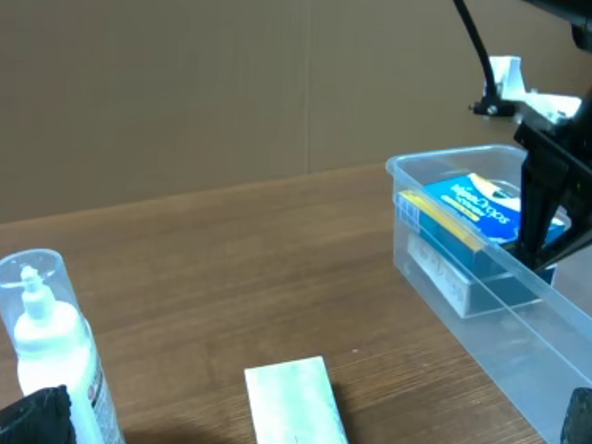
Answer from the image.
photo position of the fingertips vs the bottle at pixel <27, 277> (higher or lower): Lower.
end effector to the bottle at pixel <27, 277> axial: 11 centimetres.
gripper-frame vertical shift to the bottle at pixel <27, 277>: Down by 4 centimetres.
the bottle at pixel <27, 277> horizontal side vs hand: Left.
